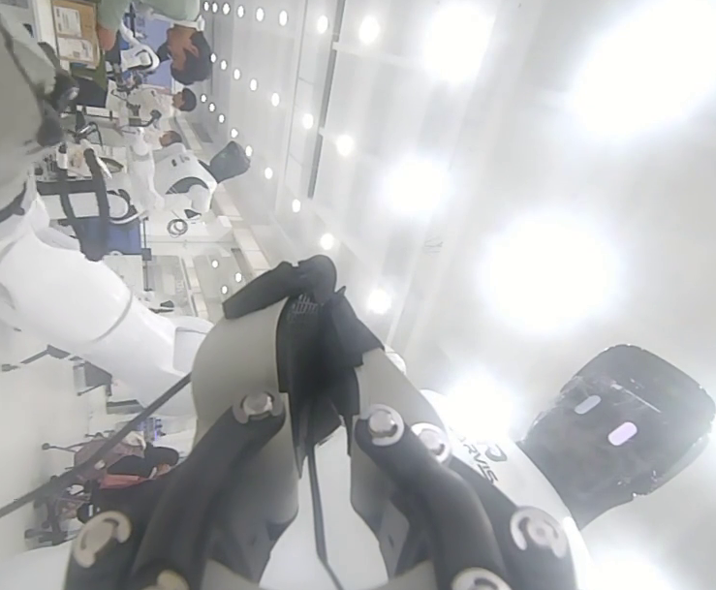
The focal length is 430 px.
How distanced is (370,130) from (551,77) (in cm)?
224.8

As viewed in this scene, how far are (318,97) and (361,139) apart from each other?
3.714 ft

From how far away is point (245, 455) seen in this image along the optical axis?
0.080 meters

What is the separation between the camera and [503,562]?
2.66 inches

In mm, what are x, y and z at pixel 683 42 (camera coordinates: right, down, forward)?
(2006, -1559, 2906)

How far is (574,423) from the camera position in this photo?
0.578m

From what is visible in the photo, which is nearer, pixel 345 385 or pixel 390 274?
pixel 345 385

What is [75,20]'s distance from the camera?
176.5 cm

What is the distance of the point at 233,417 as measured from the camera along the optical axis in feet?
0.290

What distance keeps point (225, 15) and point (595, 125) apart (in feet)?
20.541

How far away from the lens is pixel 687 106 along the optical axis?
2.882 metres

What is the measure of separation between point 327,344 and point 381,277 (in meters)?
5.178

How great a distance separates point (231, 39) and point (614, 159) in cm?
623.4

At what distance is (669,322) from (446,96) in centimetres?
287.0

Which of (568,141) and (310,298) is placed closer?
(310,298)

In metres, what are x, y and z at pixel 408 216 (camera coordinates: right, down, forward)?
(0.535, -0.856, 4.901)

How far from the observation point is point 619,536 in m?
3.127

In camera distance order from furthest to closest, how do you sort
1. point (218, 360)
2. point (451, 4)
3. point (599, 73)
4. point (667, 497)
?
point (451, 4) → point (599, 73) → point (667, 497) → point (218, 360)

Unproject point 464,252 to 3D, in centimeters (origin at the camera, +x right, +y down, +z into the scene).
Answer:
(103.5, -40.6, 439.3)

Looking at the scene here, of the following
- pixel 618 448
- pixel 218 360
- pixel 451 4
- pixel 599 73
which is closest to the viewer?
pixel 218 360

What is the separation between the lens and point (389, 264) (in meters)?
5.162

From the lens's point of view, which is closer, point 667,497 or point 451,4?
point 667,497

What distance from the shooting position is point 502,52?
155.49 inches
